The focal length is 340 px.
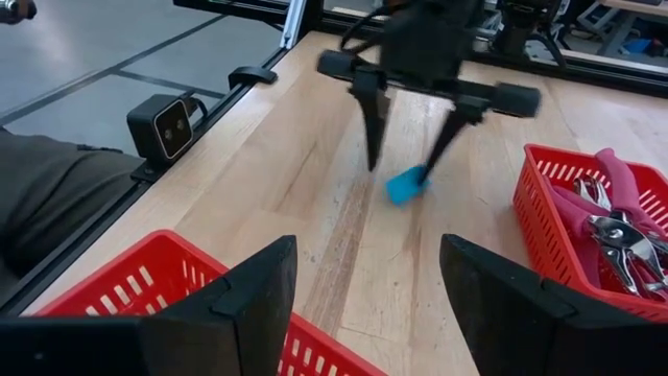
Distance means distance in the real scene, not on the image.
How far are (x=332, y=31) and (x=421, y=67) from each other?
444mm

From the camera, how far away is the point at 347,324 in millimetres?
216

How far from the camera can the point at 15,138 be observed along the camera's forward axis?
59.7 centimetres

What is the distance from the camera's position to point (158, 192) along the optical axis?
0.283 metres

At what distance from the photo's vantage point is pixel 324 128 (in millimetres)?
382

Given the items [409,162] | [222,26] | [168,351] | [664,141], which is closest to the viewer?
[168,351]

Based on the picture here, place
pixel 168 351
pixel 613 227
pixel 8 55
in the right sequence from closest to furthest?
pixel 168 351
pixel 613 227
pixel 8 55

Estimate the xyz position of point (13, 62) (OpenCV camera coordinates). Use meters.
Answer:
(-1.944, -0.768, 2.022)

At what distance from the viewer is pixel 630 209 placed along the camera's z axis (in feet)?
0.737

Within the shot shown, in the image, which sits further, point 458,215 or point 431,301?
point 458,215

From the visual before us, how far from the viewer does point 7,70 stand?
6.383ft

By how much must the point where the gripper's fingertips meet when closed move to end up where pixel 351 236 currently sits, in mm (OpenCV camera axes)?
(3, 19, 161)

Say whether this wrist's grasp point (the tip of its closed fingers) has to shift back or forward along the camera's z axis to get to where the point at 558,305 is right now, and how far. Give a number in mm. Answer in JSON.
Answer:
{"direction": "back", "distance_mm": 48}

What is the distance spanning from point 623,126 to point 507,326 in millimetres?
552

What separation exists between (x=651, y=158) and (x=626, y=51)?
3.742 meters

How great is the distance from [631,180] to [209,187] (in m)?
0.329

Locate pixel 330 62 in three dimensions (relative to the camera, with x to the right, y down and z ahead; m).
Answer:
(-0.004, -0.108, 0.286)

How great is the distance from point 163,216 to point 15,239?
0.446 metres

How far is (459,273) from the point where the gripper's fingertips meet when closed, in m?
0.030

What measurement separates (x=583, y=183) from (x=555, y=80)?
0.367m

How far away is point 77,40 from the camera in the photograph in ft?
7.675

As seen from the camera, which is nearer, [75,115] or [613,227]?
[613,227]

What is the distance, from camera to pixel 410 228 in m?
0.284

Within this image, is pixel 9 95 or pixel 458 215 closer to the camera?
pixel 458 215

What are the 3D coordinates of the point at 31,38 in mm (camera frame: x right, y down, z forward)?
(-2079, -1037, 2294)

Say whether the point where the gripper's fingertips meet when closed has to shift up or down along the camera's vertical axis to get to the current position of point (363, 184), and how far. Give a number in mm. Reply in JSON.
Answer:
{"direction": "up", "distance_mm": 23}

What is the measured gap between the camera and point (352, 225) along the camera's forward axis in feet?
0.918
